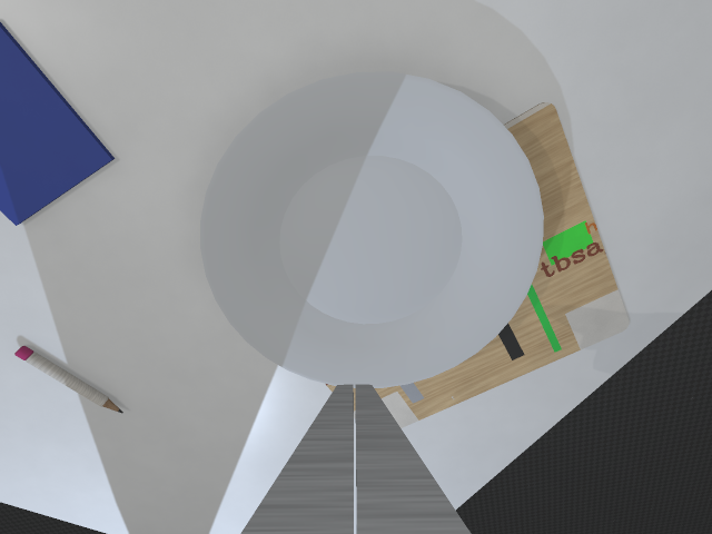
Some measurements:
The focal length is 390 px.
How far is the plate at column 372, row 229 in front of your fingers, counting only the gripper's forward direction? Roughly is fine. 5 inches
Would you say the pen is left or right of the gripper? left
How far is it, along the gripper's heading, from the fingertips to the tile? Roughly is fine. 5 inches
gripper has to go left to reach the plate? no
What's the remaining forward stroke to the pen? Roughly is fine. 5 inches
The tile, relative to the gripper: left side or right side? left
